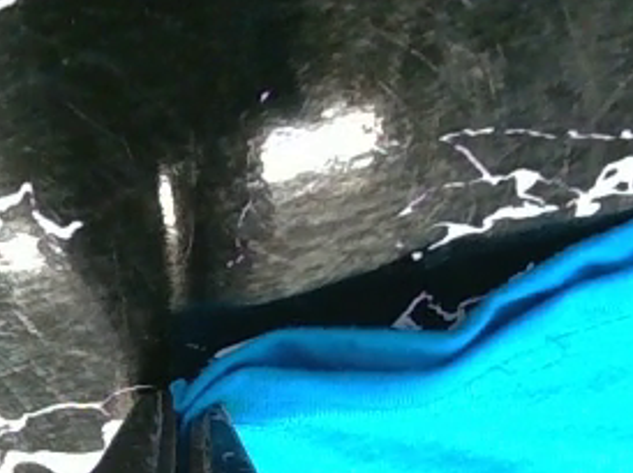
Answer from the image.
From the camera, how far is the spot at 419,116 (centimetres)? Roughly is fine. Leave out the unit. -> 12
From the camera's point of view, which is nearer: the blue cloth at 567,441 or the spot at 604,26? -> spot at 604,26
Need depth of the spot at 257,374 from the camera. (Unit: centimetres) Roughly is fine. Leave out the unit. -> 14
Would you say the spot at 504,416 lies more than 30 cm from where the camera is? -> No.
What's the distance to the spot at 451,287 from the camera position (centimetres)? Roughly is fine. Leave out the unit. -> 14
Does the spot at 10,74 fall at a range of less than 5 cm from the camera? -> No.
